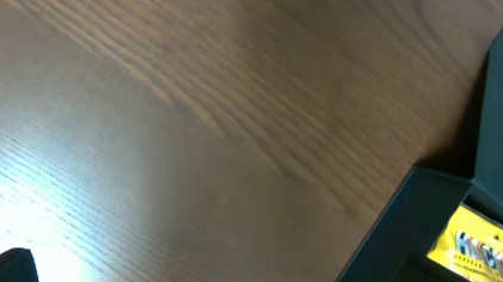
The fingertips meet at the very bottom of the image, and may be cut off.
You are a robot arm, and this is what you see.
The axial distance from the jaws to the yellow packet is 21.1 centimetres.
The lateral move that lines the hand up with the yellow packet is 25.5 centimetres to the right.
